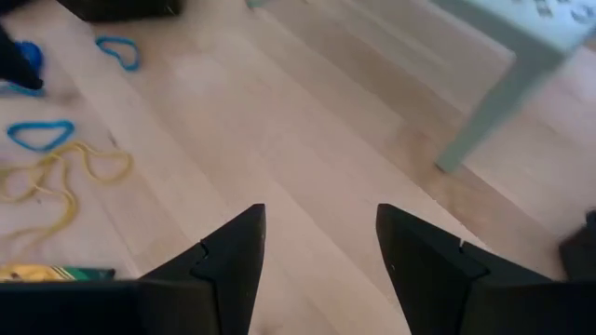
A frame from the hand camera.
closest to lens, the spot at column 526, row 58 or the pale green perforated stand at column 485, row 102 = the spot at column 526, row 58
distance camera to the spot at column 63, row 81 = 358 mm
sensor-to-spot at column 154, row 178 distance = 299 mm
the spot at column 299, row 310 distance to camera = 243 mm
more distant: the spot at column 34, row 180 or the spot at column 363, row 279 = the spot at column 34, row 180
